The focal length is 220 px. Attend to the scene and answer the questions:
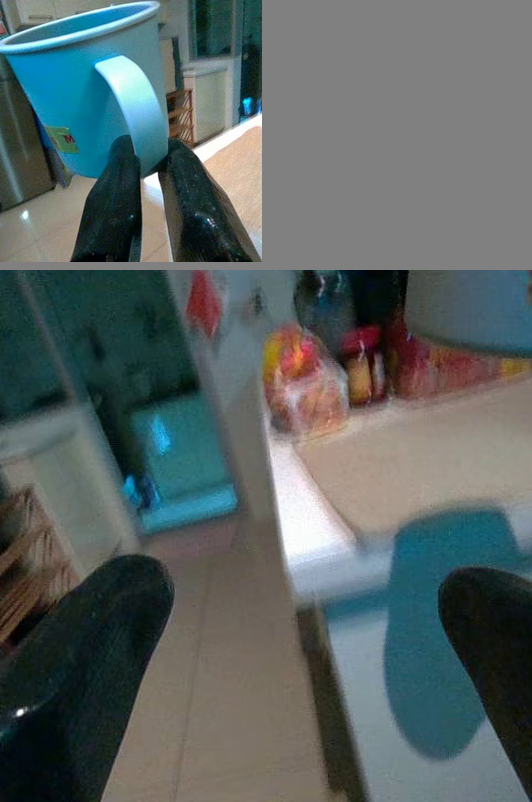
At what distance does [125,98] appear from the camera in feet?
0.23

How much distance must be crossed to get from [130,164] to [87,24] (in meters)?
0.13

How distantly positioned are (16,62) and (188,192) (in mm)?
89

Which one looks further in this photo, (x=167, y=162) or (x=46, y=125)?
(x=46, y=125)

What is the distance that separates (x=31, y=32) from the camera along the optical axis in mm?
142

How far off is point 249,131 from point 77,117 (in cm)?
42.1

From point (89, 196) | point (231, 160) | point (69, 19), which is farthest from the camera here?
point (231, 160)

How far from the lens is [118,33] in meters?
0.09

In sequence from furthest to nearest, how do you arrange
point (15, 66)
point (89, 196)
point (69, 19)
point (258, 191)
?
point (258, 191), point (69, 19), point (15, 66), point (89, 196)

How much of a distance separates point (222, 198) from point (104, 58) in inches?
2.58

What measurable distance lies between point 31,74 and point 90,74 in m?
0.03

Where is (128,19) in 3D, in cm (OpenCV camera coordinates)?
(-0.1, -4.5, 8.8)

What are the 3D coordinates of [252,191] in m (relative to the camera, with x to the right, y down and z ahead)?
(0.145, 0.073, 0.264)

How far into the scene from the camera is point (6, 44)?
0.11 m

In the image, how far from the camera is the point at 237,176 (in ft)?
0.99

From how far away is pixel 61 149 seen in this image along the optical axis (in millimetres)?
127

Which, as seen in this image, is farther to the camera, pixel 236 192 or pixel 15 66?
pixel 236 192

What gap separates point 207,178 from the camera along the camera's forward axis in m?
0.07

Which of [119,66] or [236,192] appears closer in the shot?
[119,66]

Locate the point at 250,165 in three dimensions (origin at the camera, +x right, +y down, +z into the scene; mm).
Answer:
(176, 50, 324)

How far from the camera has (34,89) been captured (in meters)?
0.10

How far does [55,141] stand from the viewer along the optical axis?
125 mm
